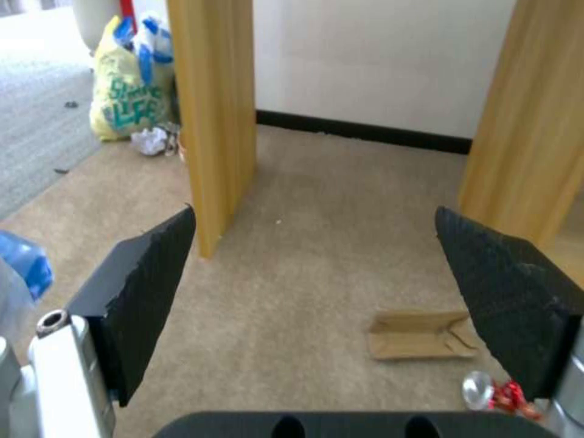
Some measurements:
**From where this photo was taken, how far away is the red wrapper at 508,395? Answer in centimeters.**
roughly 49.1 centimeters

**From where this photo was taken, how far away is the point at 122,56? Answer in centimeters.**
roughly 101.6 centimeters

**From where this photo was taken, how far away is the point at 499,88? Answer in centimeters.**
roughly 73.7 centimeters

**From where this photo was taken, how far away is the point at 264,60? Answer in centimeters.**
roughly 112.4 centimeters

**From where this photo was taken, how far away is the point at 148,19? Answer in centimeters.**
roughly 96.9 centimeters

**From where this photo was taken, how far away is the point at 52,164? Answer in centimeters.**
roughly 98.0 centimeters

